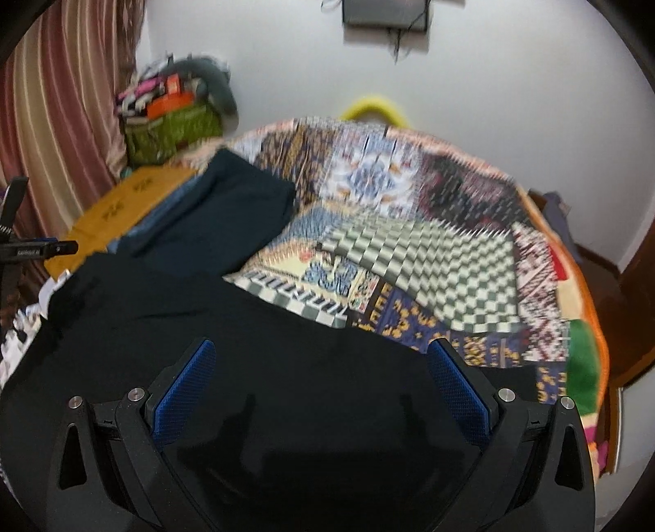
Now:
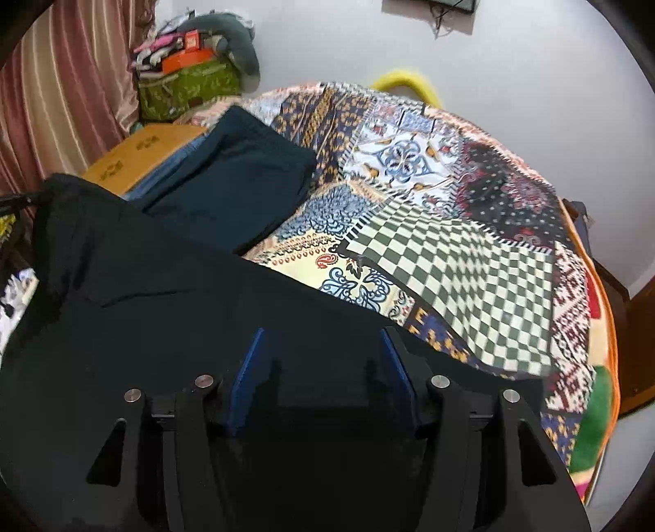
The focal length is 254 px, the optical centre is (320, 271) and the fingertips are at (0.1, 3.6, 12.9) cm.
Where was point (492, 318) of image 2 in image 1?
[458, 294]
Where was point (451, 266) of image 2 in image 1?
[412, 253]
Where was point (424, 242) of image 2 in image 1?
[386, 238]
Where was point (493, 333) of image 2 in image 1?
[460, 305]
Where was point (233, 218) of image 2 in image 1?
[230, 240]
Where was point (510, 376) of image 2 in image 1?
[482, 337]
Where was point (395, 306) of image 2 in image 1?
[363, 282]
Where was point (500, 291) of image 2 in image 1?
[463, 271]
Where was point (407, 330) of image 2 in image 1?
[375, 301]
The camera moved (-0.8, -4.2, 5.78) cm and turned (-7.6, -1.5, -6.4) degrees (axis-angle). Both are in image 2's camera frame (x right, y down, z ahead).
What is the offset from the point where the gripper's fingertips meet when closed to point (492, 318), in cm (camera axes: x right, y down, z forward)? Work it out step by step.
Same point in image 1: (458, 294)
Lens distortion: too large to triangulate
Depth by eye ≈ 23.0 cm
Right of the camera ≈ 19.1 cm
Down from the camera ≈ 5.2 cm
Offset = (right, down, depth) - fingertips = (19.1, 5.2, 23.0) - (0.1, 3.6, 12.9) = (19.0, 1.6, 10.1) cm
Between the fingers? no
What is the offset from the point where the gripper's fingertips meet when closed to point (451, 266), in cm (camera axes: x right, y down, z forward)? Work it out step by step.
Same point in image 1: (412, 253)
Lens distortion: small
Without the rotation = (412, 253) rotated by (7.6, 1.5, 6.4) degrees = (425, 229)
Parallax in y = 229 - 266 = -37 px
Pixels from centre = 229 - 271 = -42 px
Depth = (focal length × move down - pixels from centre × move ahead) / parallax = (254 × (-4.2) - (-42) × 5.78) / (-37) = (-1066.8 - (-242.76)) / (-37) = -824.04 / (-37) = 22.3 cm
Right of the camera ≈ 12.7 cm
Down from the camera ≈ -0.5 cm
Offset = (right, down, depth) - fingertips = (12.7, -0.5, 22.3) - (0.1, 3.6, 12.9) = (12.6, -4.1, 9.4) cm
Between the fingers? no
